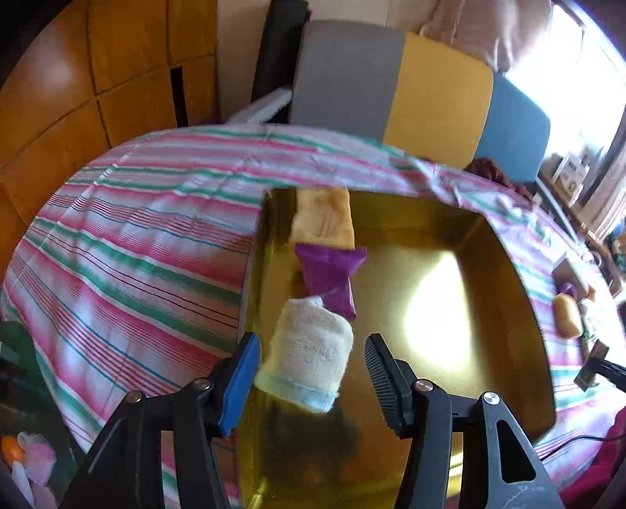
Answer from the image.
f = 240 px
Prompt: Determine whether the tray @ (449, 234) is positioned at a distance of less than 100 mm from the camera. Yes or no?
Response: No

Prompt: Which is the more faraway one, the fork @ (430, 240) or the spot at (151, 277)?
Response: Fork not found

